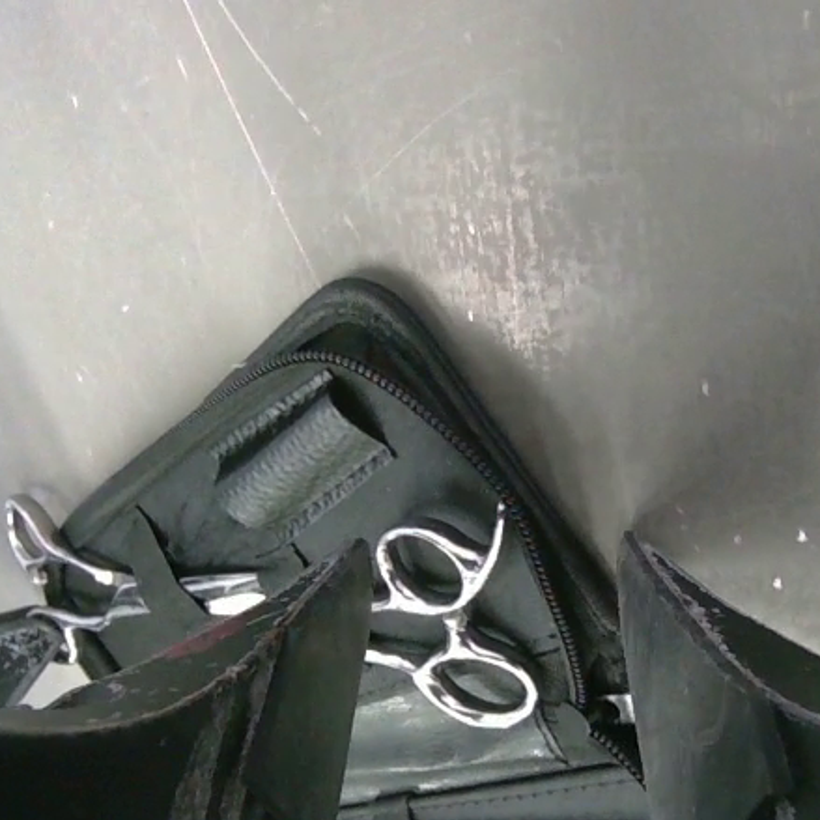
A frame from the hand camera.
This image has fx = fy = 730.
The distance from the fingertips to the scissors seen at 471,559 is 1.1cm.
